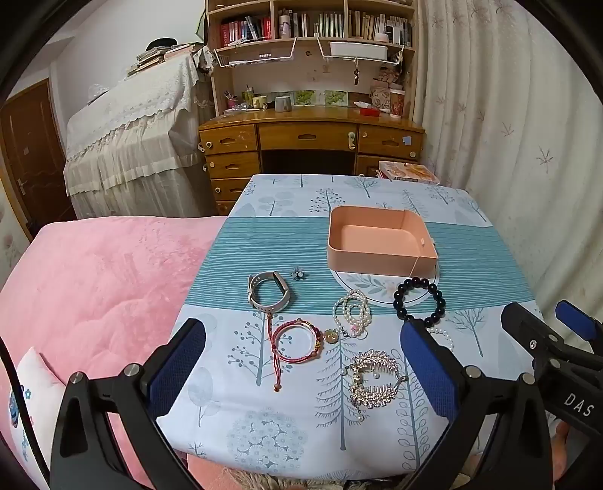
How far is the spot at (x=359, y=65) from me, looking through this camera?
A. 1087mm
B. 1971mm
A
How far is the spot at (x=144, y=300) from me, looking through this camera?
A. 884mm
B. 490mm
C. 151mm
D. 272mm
B
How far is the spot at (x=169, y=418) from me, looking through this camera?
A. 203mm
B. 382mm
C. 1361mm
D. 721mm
A
